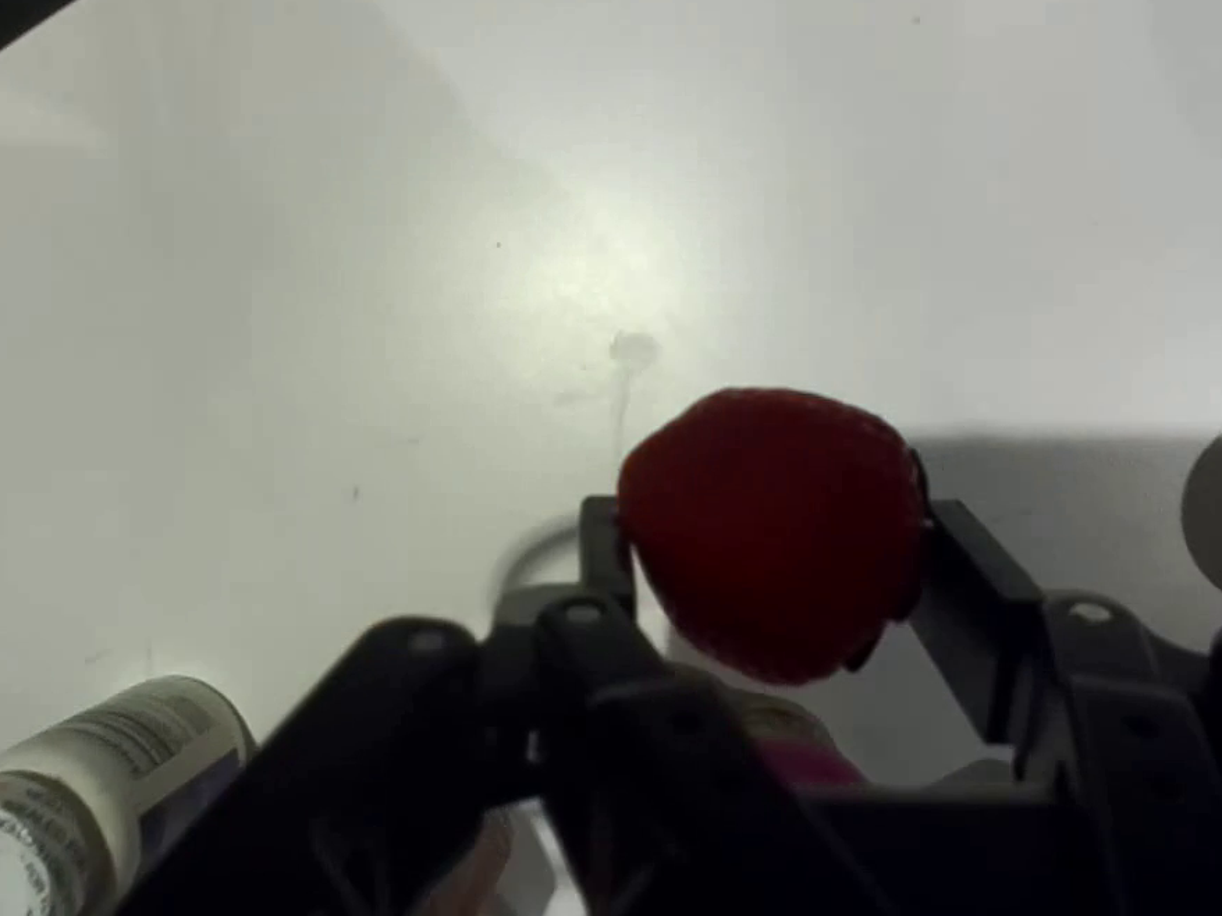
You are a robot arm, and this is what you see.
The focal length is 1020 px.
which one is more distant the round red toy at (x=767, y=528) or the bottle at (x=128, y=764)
the bottle

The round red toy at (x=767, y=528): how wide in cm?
about 4.4 centimetres

